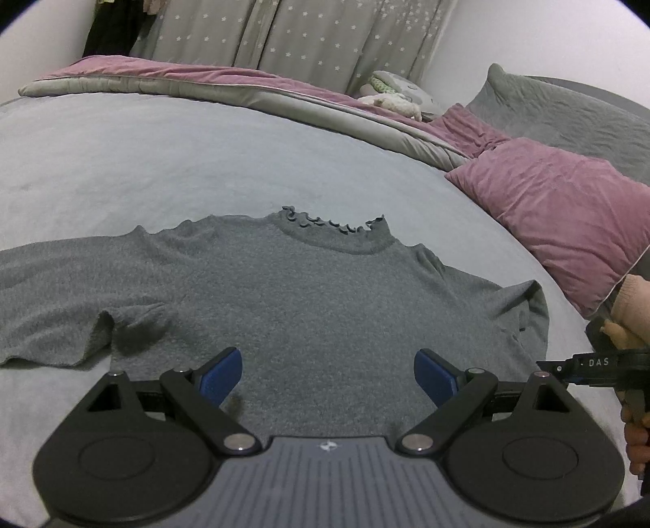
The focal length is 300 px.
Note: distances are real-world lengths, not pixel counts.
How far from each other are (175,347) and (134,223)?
0.158 meters

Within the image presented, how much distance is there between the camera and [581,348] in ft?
1.179

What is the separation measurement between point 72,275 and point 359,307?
0.250 meters

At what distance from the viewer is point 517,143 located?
77.0 cm

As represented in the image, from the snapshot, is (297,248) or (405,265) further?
(405,265)

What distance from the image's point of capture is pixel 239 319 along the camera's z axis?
8.37 inches

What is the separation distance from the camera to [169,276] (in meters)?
0.216

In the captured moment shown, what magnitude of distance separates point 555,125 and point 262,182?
1177 mm

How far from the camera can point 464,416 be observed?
0.067 metres

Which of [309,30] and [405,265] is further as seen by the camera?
[309,30]

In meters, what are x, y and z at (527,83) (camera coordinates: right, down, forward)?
(0.951, -0.936, 0.966)

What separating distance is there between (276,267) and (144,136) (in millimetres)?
418

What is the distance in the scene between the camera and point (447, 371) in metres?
0.104

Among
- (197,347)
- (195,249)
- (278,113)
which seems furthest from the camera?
(278,113)

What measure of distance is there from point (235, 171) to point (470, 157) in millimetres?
952

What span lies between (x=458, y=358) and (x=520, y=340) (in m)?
0.129

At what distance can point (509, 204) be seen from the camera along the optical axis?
26.21 inches

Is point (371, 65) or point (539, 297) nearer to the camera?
point (539, 297)

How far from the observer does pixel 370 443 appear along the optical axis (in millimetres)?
60

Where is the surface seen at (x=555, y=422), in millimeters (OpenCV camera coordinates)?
(56, 35, 52)

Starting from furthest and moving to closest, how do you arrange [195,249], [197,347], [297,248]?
1. [297,248]
2. [195,249]
3. [197,347]

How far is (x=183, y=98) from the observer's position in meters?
0.754

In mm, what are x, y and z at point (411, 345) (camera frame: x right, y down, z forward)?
(73, 56, 250)
